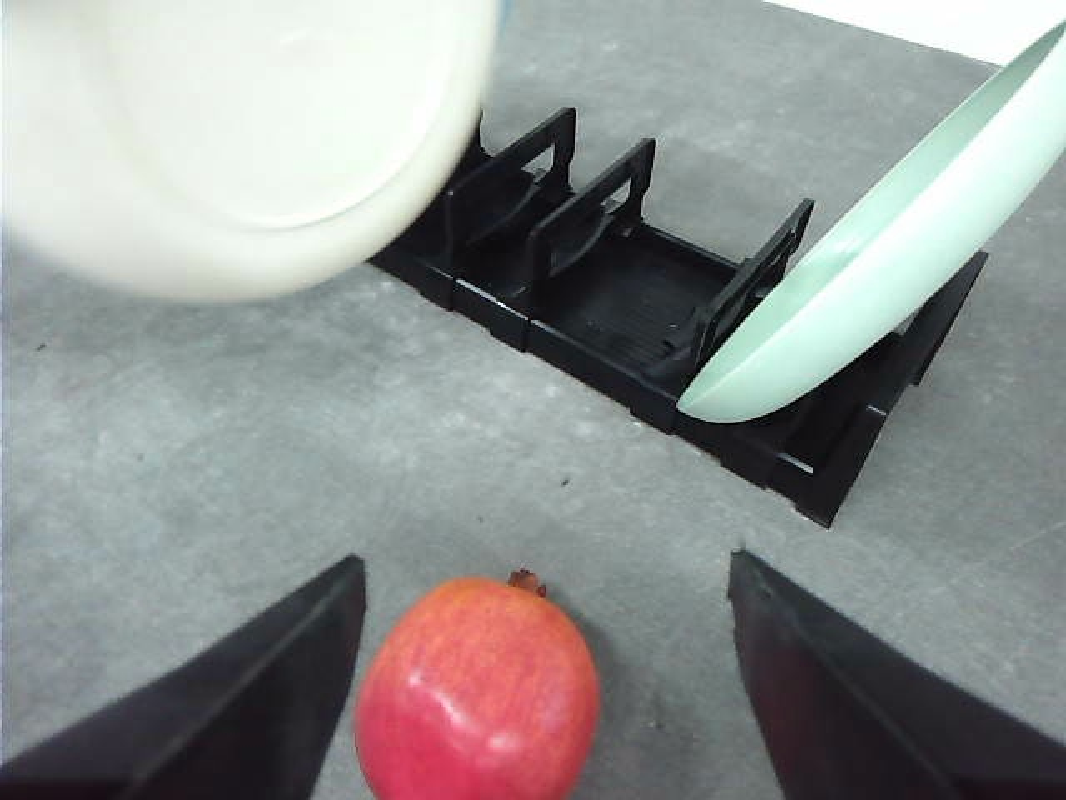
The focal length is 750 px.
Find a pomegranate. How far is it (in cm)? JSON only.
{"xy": [478, 695], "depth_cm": 22.8}
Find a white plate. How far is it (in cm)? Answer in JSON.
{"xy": [205, 149], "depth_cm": 24.1}
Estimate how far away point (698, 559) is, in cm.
32.9
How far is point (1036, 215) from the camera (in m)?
0.485
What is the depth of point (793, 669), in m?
0.099
